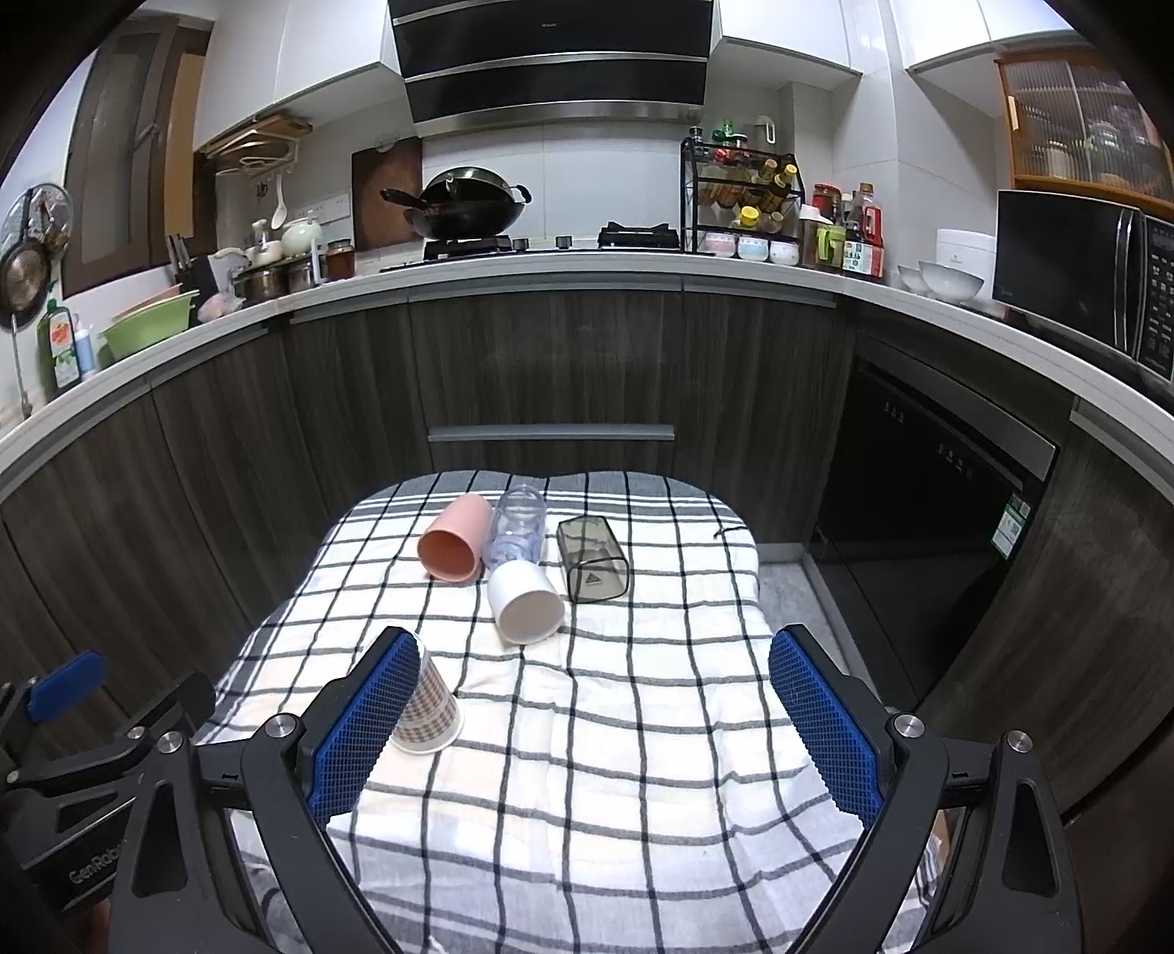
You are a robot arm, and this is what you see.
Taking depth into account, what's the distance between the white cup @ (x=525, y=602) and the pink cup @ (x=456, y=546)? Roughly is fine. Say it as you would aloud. Six inches.
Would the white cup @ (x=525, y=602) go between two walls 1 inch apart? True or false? False.
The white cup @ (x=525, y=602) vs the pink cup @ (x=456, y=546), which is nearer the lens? The white cup.
